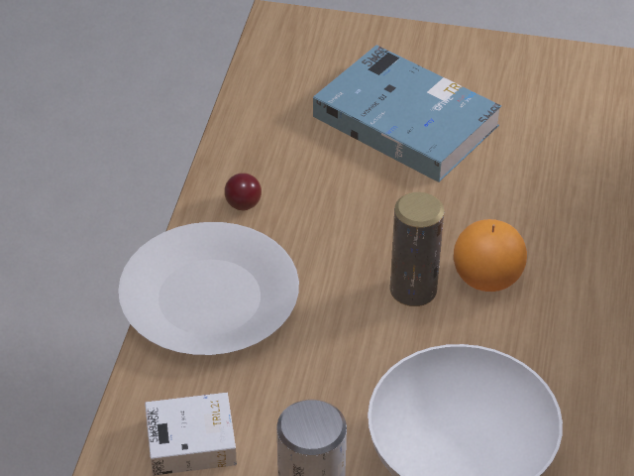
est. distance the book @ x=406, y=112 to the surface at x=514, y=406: 46 cm.
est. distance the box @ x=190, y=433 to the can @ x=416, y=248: 31 cm.
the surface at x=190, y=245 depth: 177 cm.
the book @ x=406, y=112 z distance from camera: 190 cm.
